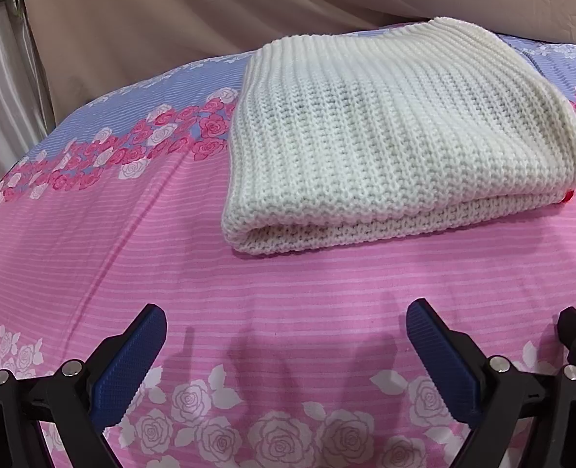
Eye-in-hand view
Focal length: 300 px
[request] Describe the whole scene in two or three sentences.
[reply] A folded off-white knitted item lies on a pink sheet with floral patterns and fine stripes. Black gripper fingers reach in from the bottom of the view. A brownish surface is visible in the background beyond the sheet.
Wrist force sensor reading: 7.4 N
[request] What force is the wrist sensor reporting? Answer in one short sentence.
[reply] The wrist sensor is reporting 7.4 N.
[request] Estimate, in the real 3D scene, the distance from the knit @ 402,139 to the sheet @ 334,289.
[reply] approx 7.8 cm
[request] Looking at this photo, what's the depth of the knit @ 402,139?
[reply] Close to 12.8 cm.
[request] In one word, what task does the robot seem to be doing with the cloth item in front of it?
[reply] Folding
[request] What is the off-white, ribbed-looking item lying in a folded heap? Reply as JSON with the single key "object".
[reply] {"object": "folded knitted fabric"}
